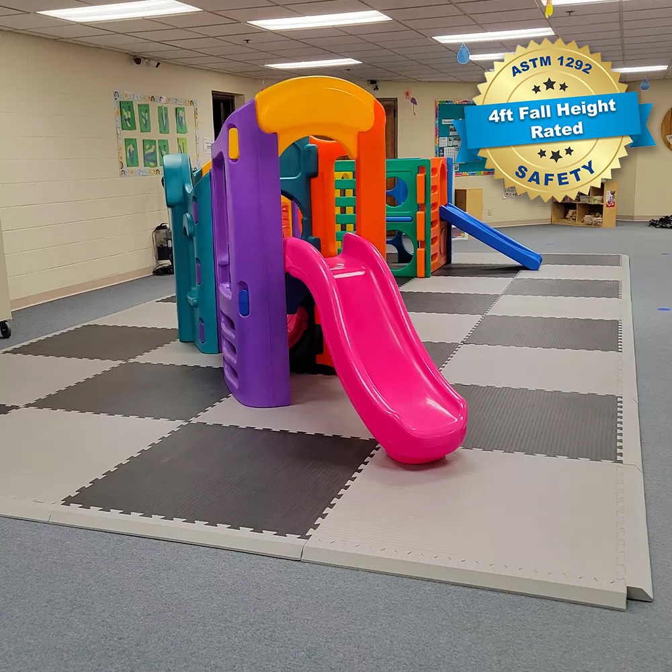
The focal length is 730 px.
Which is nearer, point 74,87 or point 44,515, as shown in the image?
point 44,515

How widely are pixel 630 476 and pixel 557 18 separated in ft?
18.6

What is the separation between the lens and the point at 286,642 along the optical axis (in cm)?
190

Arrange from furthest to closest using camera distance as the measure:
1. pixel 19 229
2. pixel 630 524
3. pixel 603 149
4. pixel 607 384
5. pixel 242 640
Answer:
pixel 19 229 > pixel 603 149 > pixel 607 384 > pixel 630 524 > pixel 242 640

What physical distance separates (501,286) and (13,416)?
15.6 feet

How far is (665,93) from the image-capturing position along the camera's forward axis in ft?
42.3

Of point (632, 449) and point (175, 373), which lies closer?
point (632, 449)

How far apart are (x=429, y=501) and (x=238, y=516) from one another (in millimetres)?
680

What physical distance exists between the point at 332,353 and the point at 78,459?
1165 mm

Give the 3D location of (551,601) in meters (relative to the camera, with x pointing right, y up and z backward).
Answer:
(0.61, -0.75, -2.05)

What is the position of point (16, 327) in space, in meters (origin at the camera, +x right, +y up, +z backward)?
(-2.51, 0.07, -5.70)

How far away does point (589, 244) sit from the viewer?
10.2 meters

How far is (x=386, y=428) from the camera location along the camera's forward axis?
2.87 meters

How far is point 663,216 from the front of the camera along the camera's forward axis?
1317 centimetres

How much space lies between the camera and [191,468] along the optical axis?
2967 millimetres

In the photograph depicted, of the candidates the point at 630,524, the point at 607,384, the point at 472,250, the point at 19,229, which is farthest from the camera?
the point at 472,250

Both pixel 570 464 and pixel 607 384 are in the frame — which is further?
pixel 607 384

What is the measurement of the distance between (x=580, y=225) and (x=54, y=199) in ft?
30.9

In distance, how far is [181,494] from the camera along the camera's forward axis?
2.73 m

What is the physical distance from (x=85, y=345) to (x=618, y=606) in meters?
4.00

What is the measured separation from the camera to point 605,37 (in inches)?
320

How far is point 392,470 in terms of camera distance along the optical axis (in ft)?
9.48

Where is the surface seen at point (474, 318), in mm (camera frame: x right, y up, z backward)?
(1069, 133, -5629)
